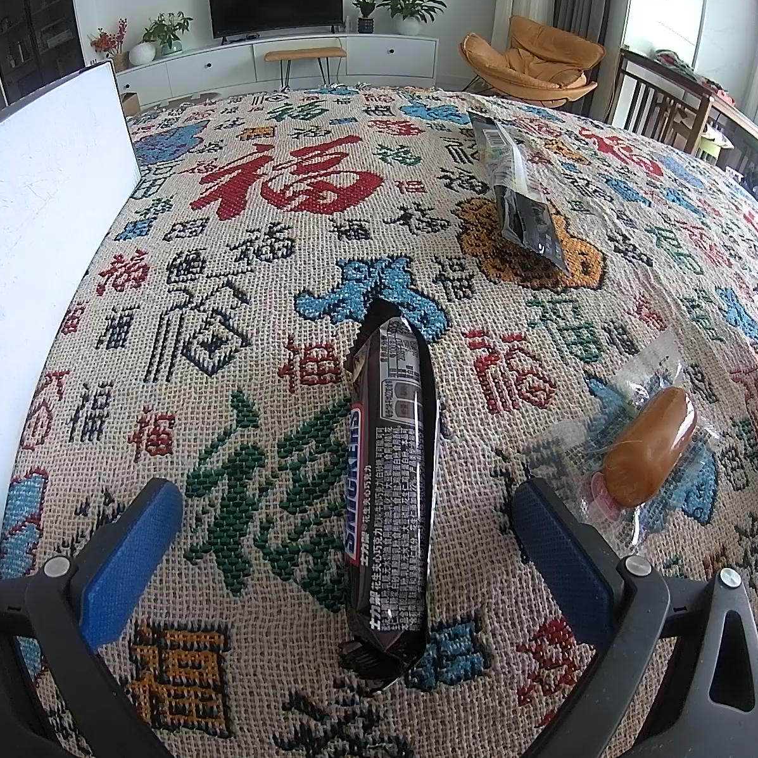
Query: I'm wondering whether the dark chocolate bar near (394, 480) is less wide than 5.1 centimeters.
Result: yes
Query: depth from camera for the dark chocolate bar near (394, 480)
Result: 9.3 centimeters
